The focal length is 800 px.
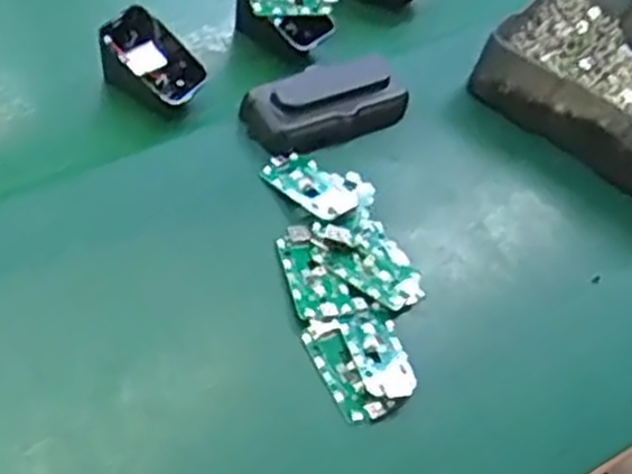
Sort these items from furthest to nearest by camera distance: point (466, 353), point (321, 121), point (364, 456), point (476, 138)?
point (476, 138), point (321, 121), point (466, 353), point (364, 456)

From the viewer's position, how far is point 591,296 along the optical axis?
1.690ft

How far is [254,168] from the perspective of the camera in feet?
1.681

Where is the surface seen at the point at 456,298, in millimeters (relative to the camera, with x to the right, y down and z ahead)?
(79, 38, 487)

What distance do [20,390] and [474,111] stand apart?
36.6 centimetres

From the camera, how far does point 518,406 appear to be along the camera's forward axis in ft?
1.476

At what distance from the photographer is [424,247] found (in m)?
0.505

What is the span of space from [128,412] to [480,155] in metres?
0.305

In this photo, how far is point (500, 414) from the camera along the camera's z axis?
1.460ft

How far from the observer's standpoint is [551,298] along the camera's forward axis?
0.503 metres

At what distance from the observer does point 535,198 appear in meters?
0.552

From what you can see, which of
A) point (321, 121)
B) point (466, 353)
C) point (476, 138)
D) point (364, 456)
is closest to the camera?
point (364, 456)

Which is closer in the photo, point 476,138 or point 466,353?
point 466,353

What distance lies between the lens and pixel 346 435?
41.9 centimetres

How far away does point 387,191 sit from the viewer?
519 mm

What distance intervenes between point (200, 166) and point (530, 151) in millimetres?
226

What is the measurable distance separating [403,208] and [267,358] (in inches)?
5.57

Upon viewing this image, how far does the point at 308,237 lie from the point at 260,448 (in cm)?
13.3

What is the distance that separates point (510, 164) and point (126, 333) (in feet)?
0.961

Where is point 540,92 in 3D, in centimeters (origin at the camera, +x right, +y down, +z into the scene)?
(14.0, -8.9, 57.0)

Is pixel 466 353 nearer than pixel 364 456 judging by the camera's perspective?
No

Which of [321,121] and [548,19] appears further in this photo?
[548,19]

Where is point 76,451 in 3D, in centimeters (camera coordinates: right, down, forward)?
(-11.8, 10.6, 37.3)
